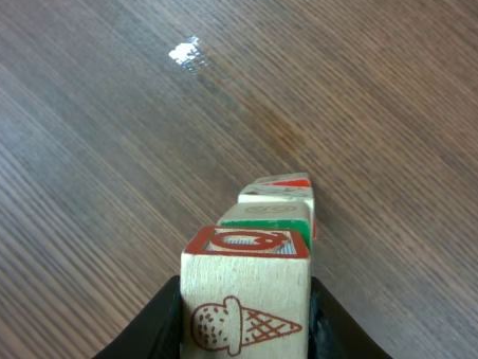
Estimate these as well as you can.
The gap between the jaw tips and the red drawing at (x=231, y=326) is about 0.016 m.
